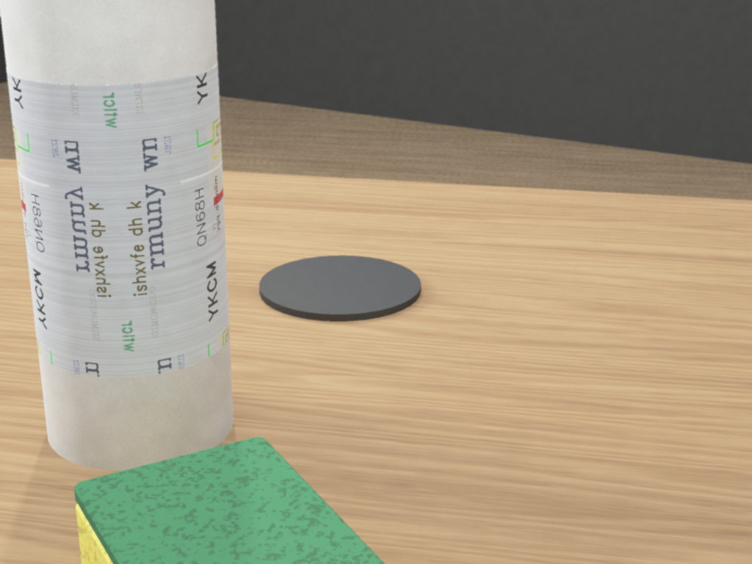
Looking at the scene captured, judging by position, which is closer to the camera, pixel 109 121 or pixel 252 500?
pixel 252 500

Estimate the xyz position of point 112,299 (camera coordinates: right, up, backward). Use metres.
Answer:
(-0.096, -0.006, -0.424)

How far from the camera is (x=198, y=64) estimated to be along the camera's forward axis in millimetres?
414

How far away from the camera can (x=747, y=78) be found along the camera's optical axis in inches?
133.48

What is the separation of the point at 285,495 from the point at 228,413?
4.35 inches

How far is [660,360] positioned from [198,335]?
0.740ft

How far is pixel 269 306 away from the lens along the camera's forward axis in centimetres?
60.5

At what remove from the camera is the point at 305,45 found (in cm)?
405.7

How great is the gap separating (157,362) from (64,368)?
0.036 meters

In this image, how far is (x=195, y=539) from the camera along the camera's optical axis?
34.8cm

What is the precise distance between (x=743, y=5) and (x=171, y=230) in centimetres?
321.0

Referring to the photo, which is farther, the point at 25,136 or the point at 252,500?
the point at 25,136

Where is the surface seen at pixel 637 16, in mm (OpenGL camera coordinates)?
(781, 792, -3482)

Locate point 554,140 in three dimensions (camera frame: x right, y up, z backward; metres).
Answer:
(0.569, 0.450, -3.713)

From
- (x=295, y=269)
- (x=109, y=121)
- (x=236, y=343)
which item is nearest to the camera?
(x=109, y=121)

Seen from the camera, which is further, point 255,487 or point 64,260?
point 64,260

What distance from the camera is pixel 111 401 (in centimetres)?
44.0

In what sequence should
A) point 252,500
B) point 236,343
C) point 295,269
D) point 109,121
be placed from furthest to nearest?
point 295,269 → point 236,343 → point 109,121 → point 252,500

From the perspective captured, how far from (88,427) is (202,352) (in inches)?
2.03

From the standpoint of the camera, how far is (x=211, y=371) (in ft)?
1.496

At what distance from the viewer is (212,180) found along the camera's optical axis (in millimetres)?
435

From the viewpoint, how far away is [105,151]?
0.404 m

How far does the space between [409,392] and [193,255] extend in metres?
0.130
